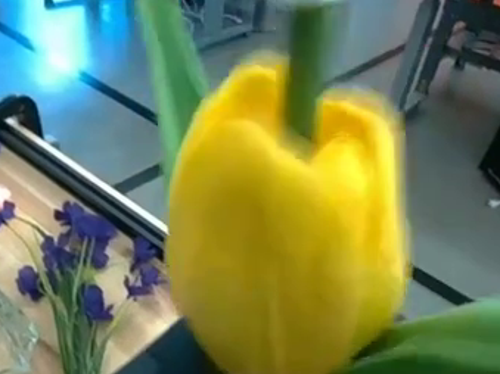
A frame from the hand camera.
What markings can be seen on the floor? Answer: The grey floor has dark straight lines running across it.
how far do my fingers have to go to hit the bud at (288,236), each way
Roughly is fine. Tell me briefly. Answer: The fingertips need to go 0.01 metres to the left, 0.03 metres up and 0.04 metres back.
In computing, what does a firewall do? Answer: A firewall monitors network traffic and blocks or allows it according to set rules.
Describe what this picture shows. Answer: A large yellow tulip-like flower fills the middle of the view, with small purple flowers on a light wooden surface to the left and a grey floor behind.
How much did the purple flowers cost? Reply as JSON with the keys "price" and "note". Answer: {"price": null, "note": "The price of the purple flowers can't be told from the photo."}
